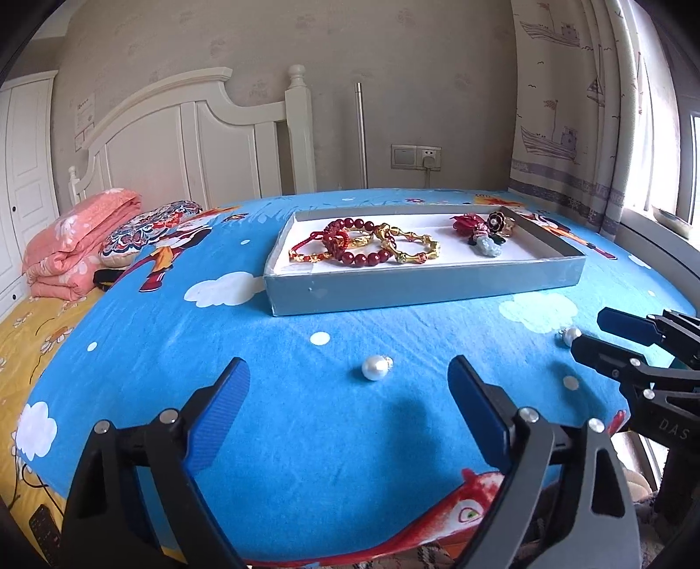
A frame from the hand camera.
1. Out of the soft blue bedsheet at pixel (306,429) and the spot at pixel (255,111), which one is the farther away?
That's the spot at pixel (255,111).
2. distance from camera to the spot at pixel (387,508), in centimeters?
About 7.7 cm from the camera.
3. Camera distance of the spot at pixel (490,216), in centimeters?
The depth is 30.6 cm.
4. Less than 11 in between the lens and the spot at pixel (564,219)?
no
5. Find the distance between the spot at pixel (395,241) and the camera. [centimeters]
Estimated at 29.1 cm.
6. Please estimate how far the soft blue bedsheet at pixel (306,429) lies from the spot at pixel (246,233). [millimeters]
Estimated: 305 mm.
